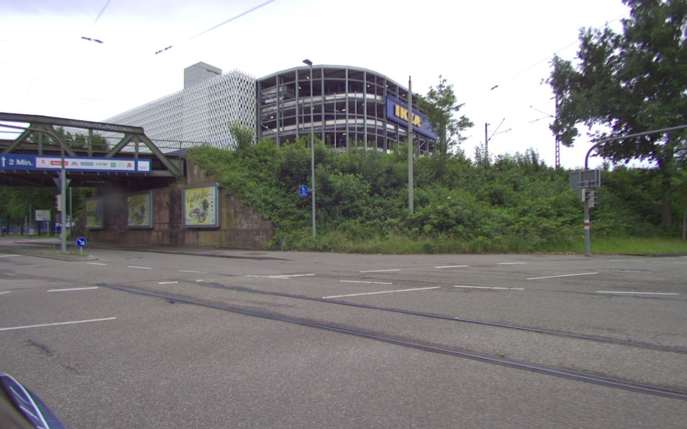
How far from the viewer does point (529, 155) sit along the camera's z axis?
3738cm

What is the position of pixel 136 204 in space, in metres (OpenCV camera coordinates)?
(-16.53, -0.79, 29.79)

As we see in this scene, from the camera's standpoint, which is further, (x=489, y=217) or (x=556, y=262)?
(x=489, y=217)

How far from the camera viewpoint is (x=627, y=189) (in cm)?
3549

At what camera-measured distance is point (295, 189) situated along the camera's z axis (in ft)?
79.4

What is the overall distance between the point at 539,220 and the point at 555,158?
2120cm

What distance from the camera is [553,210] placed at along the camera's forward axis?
916 inches

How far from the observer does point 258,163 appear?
26888 millimetres

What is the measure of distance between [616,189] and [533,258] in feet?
85.4

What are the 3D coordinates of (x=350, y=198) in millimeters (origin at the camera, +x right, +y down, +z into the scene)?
(420, -919, 21972)

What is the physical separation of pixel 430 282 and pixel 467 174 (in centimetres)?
2326

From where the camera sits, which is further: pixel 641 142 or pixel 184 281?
pixel 641 142

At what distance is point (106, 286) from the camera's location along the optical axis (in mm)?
9783

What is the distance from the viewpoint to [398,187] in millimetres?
25405

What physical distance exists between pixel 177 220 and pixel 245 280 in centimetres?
1886

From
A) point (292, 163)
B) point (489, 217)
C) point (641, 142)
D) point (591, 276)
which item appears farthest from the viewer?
point (641, 142)

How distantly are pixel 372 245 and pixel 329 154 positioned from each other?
356 inches

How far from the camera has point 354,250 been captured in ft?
62.4

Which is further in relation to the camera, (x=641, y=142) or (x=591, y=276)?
(x=641, y=142)

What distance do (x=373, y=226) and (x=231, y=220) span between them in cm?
896

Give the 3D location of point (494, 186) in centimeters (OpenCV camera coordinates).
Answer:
(1061, -190, 2699)

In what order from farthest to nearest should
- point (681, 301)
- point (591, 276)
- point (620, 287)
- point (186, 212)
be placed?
point (186, 212), point (591, 276), point (620, 287), point (681, 301)

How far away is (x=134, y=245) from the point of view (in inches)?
1192
